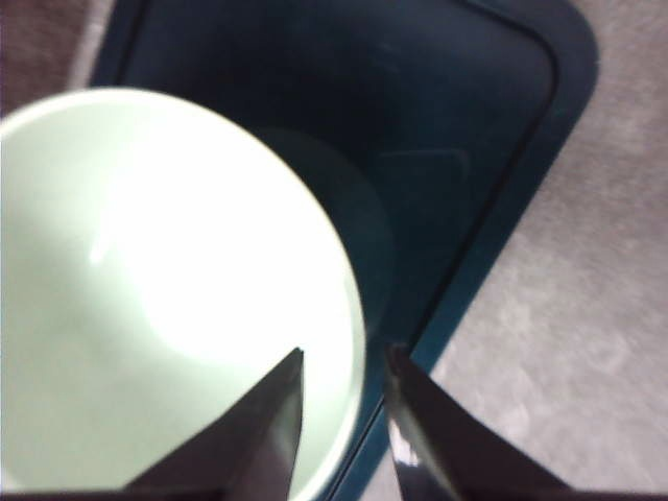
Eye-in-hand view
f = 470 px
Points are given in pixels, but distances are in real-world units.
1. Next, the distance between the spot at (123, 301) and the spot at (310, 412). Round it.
Roughly 8cm in a straight line.
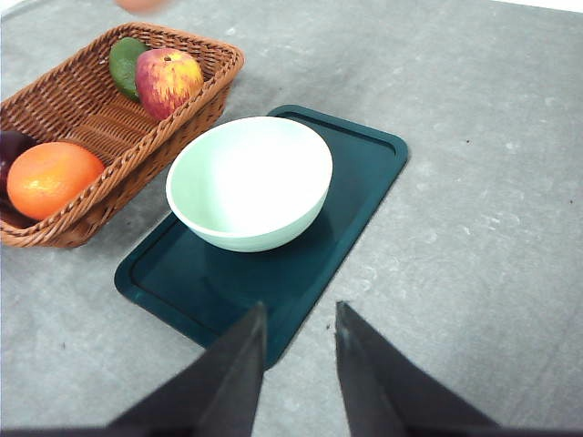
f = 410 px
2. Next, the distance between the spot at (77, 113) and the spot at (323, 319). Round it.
Roughly 38cm in a straight line.
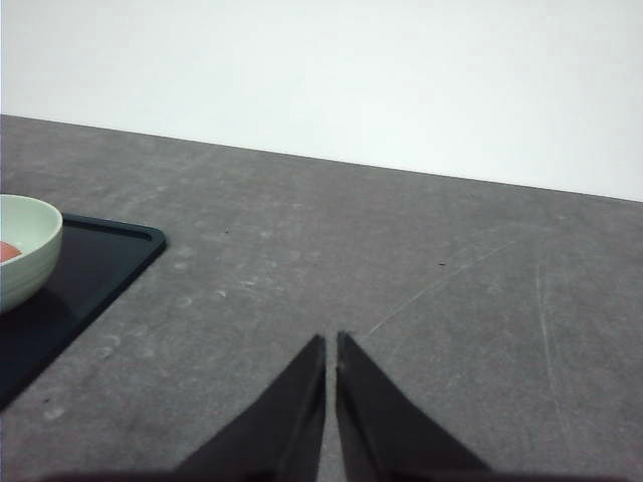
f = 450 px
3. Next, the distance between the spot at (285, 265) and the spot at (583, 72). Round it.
Roughly 50cm in a straight line.
